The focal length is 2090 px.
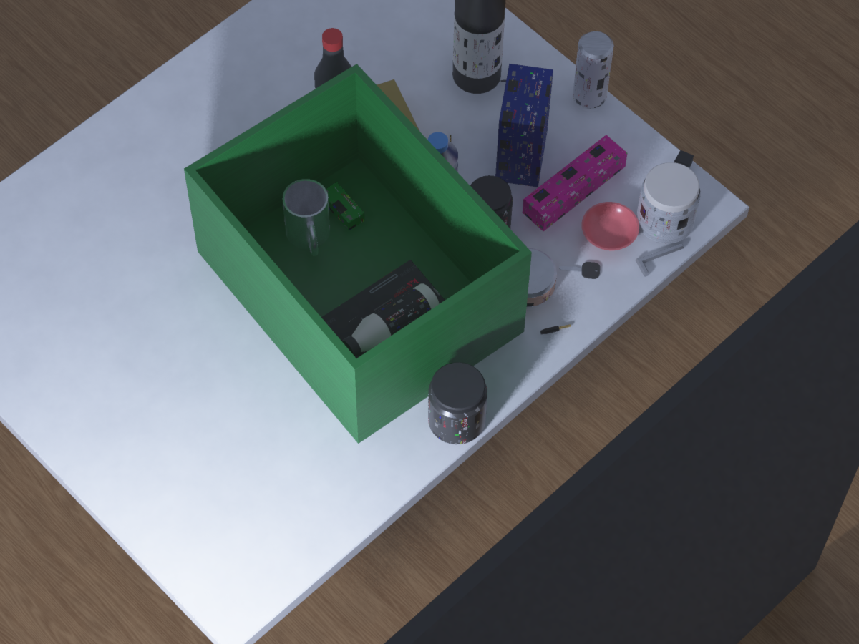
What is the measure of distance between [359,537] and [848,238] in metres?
0.825

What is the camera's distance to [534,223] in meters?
3.136

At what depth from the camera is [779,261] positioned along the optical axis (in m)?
4.120

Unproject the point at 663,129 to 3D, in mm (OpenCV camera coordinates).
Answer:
(478, -392, 4275)

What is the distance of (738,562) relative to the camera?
3.225 m

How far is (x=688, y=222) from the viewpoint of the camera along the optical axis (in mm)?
3084

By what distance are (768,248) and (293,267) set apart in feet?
4.458

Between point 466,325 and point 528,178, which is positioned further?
point 528,178

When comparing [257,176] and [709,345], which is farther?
[709,345]

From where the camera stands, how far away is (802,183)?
4212 millimetres

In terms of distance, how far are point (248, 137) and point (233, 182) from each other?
9.0 cm

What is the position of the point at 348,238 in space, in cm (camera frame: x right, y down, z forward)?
(-12.1, -12.4, 311.8)

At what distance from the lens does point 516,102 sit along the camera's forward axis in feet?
10.013

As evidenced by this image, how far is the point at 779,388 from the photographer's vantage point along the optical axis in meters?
2.653

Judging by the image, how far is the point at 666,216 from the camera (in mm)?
3051

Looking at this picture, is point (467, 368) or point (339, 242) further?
point (339, 242)

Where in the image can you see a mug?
[306,215]

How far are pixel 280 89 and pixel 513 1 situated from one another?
1.288 metres

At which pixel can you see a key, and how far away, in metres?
[585, 270], 3.094 metres
